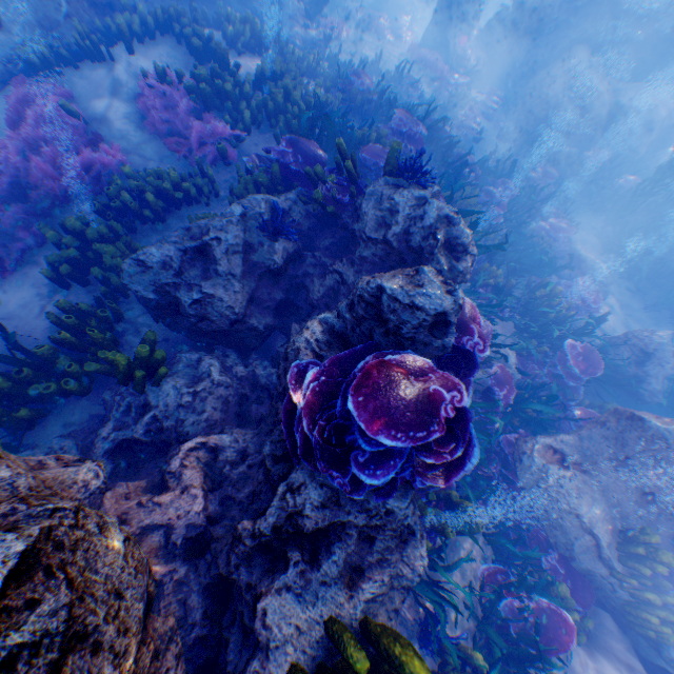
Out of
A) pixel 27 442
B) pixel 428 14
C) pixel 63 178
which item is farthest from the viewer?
pixel 428 14

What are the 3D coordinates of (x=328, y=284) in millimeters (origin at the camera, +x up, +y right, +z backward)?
(778, -134, -5031)

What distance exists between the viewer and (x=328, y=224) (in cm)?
585

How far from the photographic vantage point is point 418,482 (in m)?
2.93

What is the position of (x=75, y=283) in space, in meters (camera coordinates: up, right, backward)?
(0.90, -4.43, -5.70)

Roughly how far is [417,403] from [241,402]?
276cm

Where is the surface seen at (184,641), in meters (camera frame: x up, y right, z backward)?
(-2.32, -1.16, -2.56)

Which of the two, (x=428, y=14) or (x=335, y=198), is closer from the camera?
(x=335, y=198)

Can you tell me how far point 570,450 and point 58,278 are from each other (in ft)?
30.2

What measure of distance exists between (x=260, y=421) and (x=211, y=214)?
12.6 ft

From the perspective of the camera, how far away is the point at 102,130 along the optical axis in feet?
22.7

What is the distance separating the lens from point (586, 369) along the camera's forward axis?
7734 mm

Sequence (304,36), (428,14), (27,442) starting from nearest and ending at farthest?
(27,442), (304,36), (428,14)

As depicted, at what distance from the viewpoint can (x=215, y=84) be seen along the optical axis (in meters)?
6.88

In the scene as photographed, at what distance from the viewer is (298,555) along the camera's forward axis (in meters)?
2.53

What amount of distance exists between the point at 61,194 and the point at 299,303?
185 inches

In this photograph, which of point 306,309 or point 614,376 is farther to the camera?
point 614,376

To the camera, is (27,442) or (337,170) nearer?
(27,442)

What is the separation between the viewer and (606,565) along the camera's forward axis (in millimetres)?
5691

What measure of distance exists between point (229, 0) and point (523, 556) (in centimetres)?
1673

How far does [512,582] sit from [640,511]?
2893 millimetres

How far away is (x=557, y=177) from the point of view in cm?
1452

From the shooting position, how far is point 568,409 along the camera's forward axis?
26.3 ft
